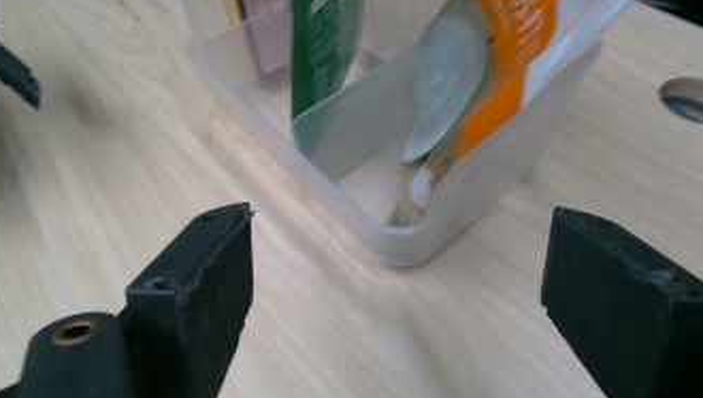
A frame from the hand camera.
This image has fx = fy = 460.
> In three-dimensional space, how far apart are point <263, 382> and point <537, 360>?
About 13.5 cm
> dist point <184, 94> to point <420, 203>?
About 23.5 cm
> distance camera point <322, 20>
About 21.4 cm
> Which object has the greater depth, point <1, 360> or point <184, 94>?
Point <184, 94>
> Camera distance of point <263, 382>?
About 22.7 cm
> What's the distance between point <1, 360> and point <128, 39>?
About 28.7 cm
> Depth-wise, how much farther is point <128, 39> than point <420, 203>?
About 19.8 cm
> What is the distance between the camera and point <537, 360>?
About 22.4 cm
